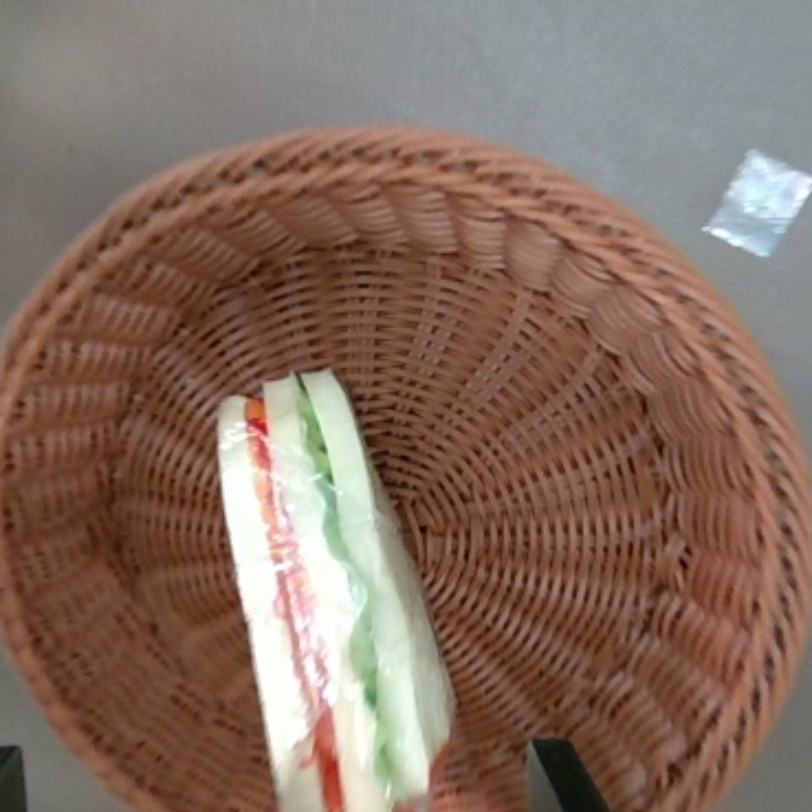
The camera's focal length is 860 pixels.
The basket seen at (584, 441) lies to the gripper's right.
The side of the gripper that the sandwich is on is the right.
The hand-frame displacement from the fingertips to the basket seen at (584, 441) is 4.1 inches right, 1.1 inches up and 6.1 inches forward.
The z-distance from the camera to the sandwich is 9.9 inches.
